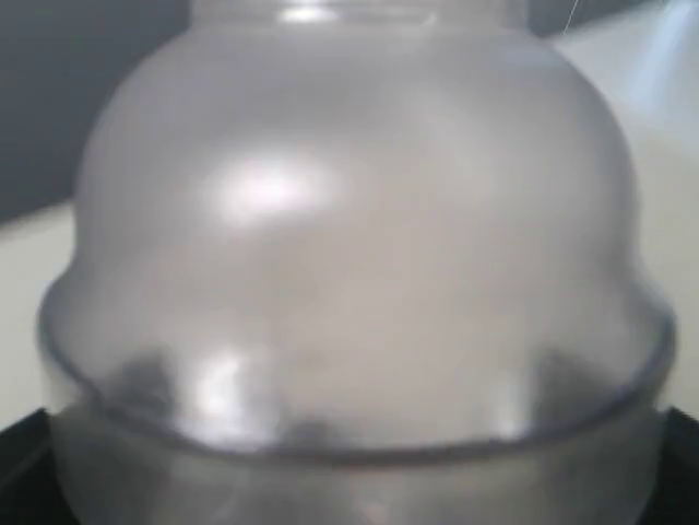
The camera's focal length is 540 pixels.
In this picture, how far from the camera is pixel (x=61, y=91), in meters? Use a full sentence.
The camera sees pixel (x=61, y=91) at a depth of 0.752 meters.
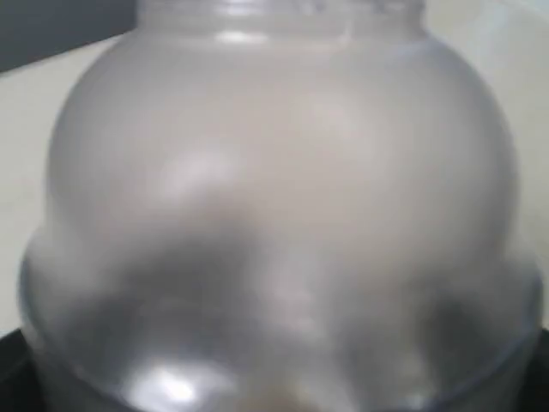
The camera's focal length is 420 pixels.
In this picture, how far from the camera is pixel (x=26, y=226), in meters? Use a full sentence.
The camera sees pixel (x=26, y=226) at a depth of 0.348 meters.
